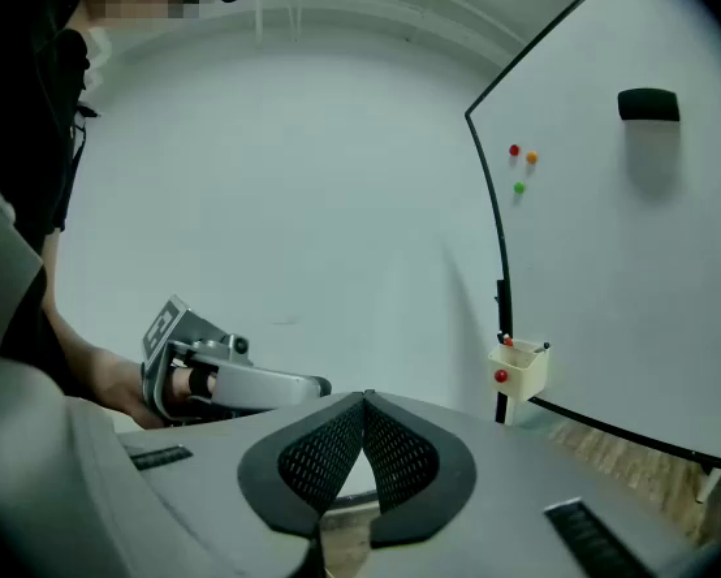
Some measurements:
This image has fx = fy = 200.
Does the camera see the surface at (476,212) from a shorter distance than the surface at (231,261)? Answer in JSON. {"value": false}
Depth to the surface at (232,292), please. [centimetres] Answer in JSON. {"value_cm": 70.5}
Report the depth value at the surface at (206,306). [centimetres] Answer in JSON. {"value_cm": 67.6}
